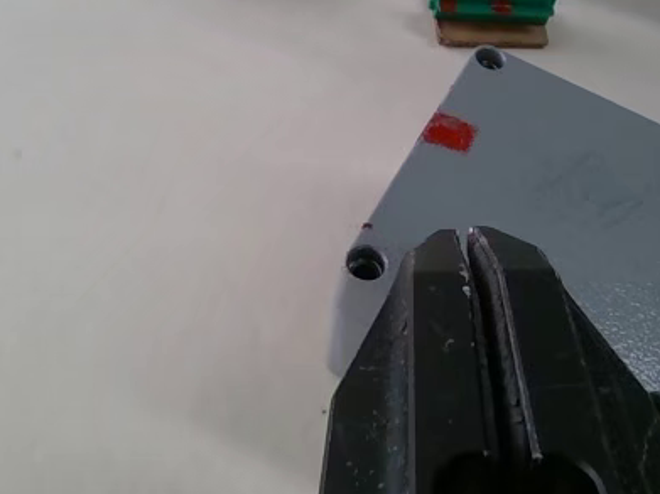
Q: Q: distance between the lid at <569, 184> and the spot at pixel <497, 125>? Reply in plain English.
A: My estimate is 2.1 cm.
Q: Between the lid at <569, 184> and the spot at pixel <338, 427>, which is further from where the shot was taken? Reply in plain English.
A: The lid at <569, 184> is further.
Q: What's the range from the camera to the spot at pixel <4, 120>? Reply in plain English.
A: Looks like 21.3 cm.
